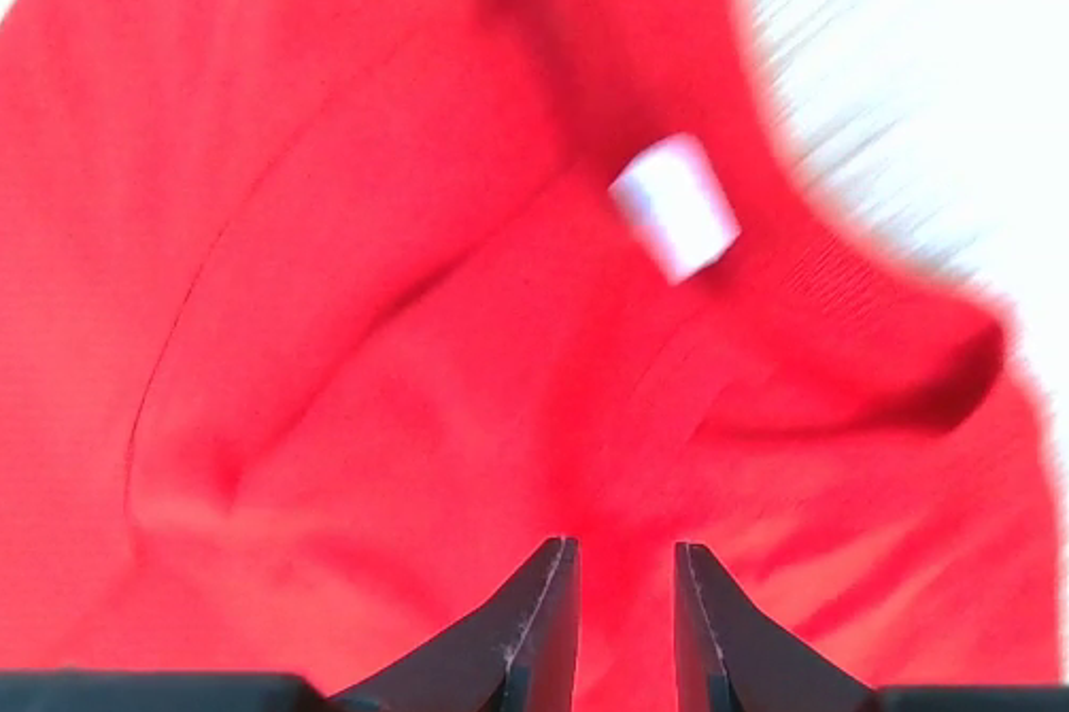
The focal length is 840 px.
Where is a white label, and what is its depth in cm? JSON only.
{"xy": [668, 196], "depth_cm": 17.4}
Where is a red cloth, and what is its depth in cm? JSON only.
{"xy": [319, 334], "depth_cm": 21.9}
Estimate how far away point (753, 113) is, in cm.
17.6
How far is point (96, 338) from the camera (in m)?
0.239
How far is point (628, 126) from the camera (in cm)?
18.0
